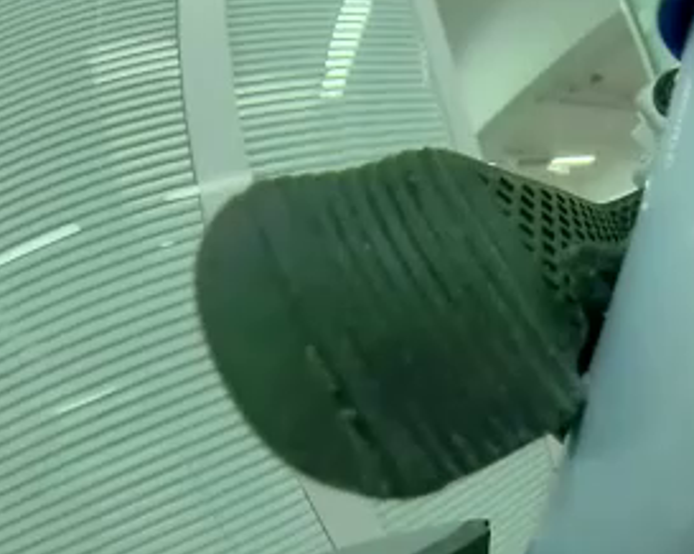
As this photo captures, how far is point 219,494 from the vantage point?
60.0 centimetres

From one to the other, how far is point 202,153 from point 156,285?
0.737 feet

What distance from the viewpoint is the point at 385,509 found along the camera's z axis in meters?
0.64

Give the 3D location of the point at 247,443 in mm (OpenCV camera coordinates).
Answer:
(-172, 259, 623)

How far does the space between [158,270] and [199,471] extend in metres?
0.32

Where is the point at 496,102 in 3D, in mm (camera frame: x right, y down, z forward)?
(1016, -1342, 2653)

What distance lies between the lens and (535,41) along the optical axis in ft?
6.99

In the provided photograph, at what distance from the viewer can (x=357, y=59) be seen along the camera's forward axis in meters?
0.77

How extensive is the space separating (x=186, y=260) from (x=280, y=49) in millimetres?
423

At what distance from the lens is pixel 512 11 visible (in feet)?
7.30

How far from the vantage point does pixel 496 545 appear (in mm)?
656

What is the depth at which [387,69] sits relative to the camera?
0.78 m

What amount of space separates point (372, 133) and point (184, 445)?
2.069ft

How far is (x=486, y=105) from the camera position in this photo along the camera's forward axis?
2787 millimetres

